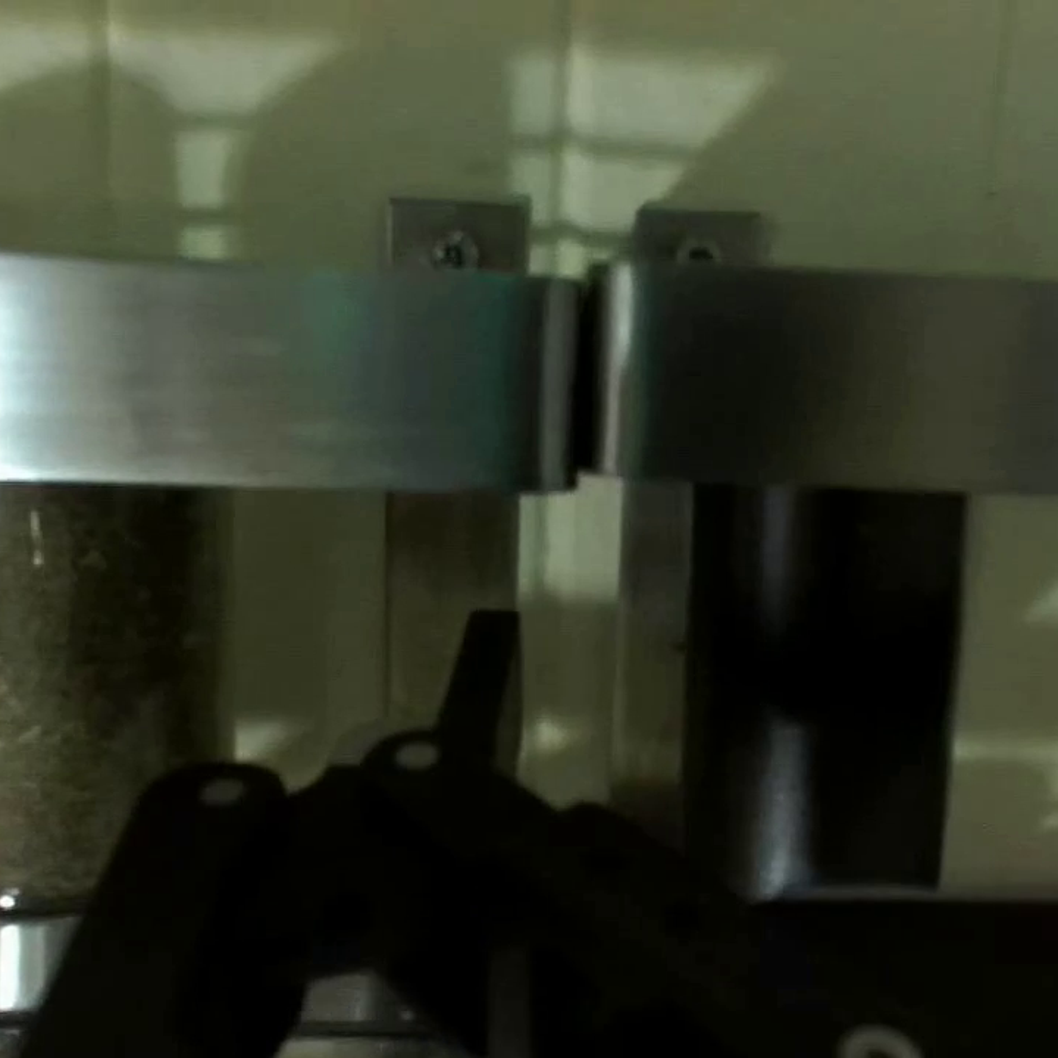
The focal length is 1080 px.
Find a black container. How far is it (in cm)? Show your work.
Pixel: (825, 706)
Endpoints: (687, 686), (954, 700)
Apparent size = √((954 - 687)² + (700 - 686)²) = 267 px
True size ≈ 3.8 cm
Depth = focal length × true size / apparent size = 1080 × 3.8 / 267 = 15.4 cm
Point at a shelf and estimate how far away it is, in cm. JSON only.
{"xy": [977, 384], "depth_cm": 12.7}
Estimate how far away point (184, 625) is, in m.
0.15
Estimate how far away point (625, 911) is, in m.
0.09
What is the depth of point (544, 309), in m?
0.12
